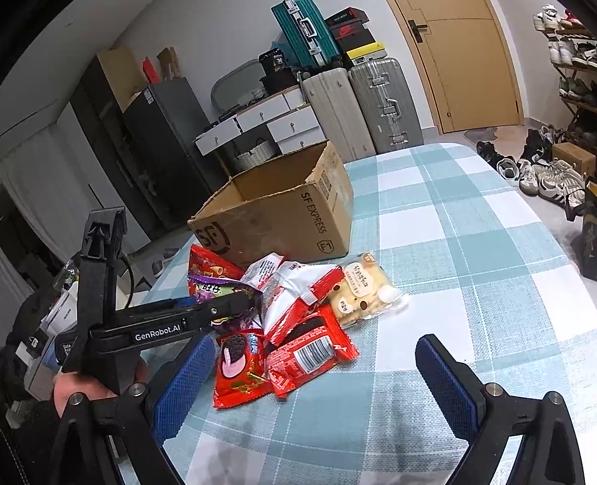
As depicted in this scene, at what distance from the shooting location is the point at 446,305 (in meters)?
0.197

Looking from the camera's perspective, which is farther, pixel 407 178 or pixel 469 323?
pixel 407 178

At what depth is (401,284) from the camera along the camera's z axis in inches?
9.58

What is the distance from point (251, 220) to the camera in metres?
0.329

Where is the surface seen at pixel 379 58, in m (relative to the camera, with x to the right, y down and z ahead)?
(0.594, -1.479, 1.524)

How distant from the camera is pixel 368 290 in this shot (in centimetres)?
23.6

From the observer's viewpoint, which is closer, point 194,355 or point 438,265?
point 194,355

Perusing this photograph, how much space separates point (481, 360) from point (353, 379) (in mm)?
108

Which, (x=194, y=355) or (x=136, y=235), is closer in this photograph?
(x=194, y=355)

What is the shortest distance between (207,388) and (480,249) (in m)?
0.345

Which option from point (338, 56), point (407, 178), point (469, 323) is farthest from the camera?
point (338, 56)

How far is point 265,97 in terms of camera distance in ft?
6.366

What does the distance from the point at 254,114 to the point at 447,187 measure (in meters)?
1.960

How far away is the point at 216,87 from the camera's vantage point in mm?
2042

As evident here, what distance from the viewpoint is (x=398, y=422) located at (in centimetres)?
13.5

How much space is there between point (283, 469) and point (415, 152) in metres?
0.636

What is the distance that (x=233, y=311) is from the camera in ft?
0.775

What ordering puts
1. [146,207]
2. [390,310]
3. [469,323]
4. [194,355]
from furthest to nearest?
[146,207]
[390,310]
[469,323]
[194,355]

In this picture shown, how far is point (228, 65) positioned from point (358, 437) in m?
2.728

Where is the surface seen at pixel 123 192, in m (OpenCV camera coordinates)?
(-2.354, -0.731, 2.734)

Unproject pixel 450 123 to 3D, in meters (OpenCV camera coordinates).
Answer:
(1.409, -1.188, 1.886)

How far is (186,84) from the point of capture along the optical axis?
2019 millimetres

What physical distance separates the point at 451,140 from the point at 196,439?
2438 mm
